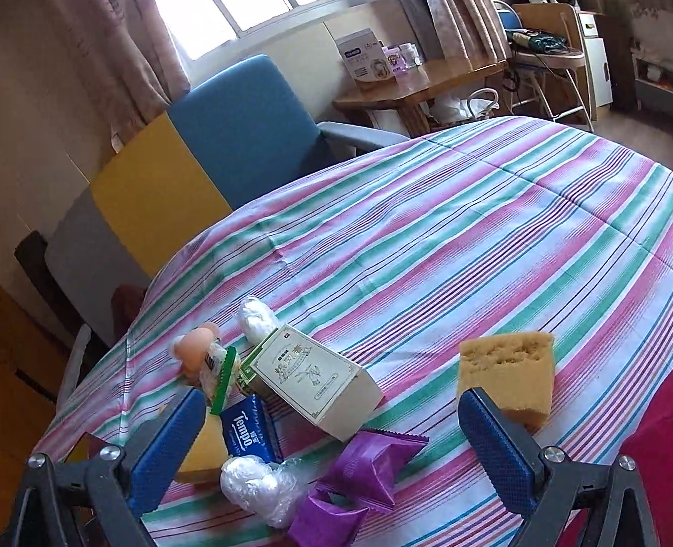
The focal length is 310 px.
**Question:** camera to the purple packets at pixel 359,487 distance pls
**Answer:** Maybe 153 millimeters.

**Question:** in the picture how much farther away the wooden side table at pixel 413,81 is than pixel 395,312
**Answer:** 571 millimeters, approximately.

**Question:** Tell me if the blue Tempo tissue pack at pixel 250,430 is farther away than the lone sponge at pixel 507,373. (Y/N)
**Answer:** Y

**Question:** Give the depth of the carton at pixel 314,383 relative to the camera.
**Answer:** Its depth is about 206 millimeters.

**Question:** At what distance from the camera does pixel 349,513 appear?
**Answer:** Depth: 139 millimeters.

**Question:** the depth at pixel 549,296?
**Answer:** The camera is 216 millimeters from pixel 549,296.

